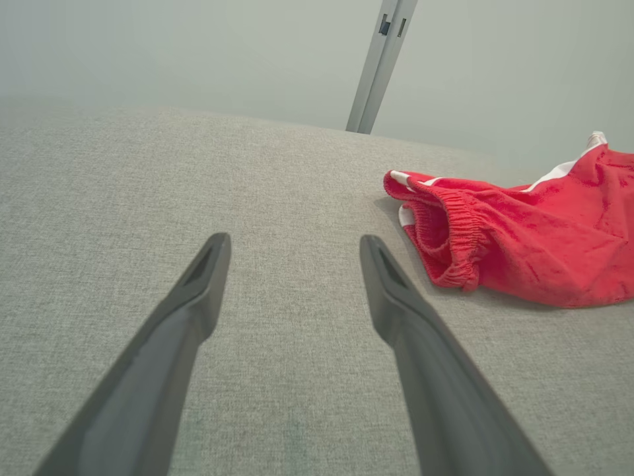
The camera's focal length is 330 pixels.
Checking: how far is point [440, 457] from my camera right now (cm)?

5.9 cm

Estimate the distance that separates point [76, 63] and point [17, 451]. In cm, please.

74.4 cm

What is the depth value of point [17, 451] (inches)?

4.8 in

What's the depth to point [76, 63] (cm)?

58.6 cm

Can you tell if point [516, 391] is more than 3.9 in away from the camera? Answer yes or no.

Yes

